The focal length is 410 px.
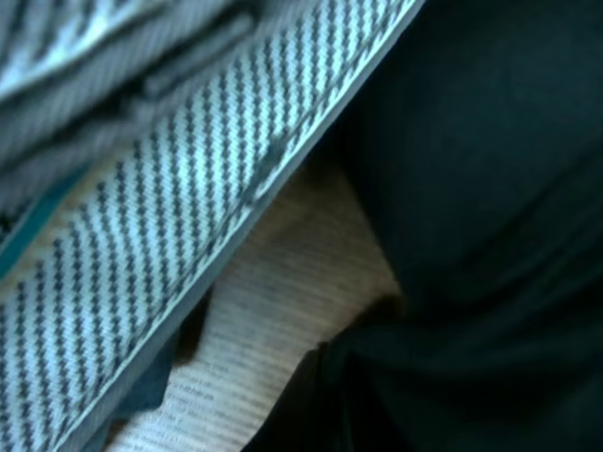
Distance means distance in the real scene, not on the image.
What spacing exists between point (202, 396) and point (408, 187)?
0.073 meters

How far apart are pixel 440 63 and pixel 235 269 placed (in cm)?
6.8

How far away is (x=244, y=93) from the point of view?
55 millimetres

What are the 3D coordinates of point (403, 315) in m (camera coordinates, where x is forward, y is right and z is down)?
(0.099, 0.025, 0.022)

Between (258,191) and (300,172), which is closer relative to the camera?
(258,191)

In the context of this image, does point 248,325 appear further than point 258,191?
Yes

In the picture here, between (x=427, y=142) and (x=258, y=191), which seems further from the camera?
(x=427, y=142)

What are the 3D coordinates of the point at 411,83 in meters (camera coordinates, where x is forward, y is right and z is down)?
(0.093, 0.026, -0.033)

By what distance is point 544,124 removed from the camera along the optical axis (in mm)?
92

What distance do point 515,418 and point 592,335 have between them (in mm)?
28

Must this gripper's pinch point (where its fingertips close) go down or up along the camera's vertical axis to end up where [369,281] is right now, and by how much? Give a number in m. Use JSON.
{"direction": "up", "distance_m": 0.021}

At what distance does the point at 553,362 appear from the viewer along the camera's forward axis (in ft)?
0.311

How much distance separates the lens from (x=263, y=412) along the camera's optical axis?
0.341 ft

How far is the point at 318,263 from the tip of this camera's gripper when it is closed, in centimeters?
2.5

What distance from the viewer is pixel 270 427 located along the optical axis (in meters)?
0.062

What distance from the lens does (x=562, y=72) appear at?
0.090 m

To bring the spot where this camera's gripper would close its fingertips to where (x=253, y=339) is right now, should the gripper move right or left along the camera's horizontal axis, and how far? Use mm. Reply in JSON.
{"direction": "left", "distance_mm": 19}

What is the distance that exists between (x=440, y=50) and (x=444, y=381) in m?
0.080

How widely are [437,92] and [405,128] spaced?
0.037ft

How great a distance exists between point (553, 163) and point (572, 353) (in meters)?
0.047

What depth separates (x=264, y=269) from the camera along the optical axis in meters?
0.099

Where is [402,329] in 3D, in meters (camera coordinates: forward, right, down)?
(0.097, 0.025, 0.025)

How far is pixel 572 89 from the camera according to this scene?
90mm

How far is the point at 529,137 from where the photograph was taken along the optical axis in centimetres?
9.3

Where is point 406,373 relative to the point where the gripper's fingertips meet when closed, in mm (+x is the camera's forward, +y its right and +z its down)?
(4, 19, 3)
